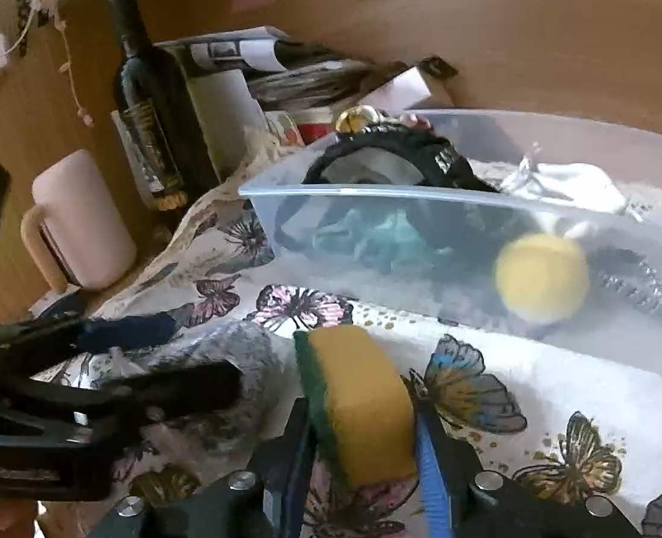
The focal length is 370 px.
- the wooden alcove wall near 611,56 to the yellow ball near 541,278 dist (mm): 292
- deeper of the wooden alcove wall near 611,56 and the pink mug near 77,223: pink mug
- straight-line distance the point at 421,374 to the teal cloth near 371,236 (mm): 68
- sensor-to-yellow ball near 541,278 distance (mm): 132
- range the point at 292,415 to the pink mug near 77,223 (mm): 354
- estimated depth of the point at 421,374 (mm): 151
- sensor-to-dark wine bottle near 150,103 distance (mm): 290
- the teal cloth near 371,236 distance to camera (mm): 174
